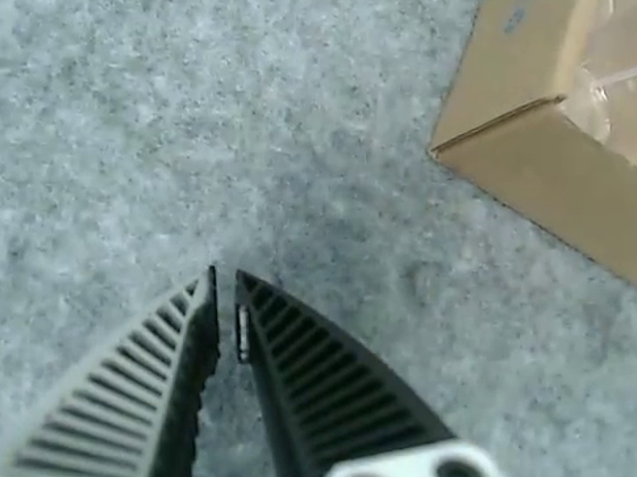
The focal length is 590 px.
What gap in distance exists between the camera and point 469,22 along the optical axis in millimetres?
197

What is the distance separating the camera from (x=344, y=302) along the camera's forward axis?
168 mm

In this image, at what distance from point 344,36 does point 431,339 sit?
9.4 cm

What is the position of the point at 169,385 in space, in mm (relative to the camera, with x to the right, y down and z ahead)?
(-25, 25, 99)

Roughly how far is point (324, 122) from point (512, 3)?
2.64 inches

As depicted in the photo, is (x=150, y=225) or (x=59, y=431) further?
(x=150, y=225)

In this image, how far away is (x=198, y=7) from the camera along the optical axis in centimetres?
16.5

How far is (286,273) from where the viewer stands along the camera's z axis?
0.535 ft

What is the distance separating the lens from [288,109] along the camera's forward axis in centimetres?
17.0

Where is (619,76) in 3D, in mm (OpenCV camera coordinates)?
(105, -57, 213)

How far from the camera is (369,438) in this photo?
88 mm

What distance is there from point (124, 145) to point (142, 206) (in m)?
0.02

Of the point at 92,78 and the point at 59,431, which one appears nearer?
the point at 59,431

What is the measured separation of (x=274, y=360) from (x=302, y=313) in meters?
0.01

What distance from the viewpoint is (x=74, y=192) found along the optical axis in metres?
0.15

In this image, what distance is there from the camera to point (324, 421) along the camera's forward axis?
3.64 inches

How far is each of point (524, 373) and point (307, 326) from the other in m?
0.10

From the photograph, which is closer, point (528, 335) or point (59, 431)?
point (59, 431)

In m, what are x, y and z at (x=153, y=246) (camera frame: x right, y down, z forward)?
(-0.043, 0.002, 0.152)

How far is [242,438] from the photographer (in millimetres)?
152
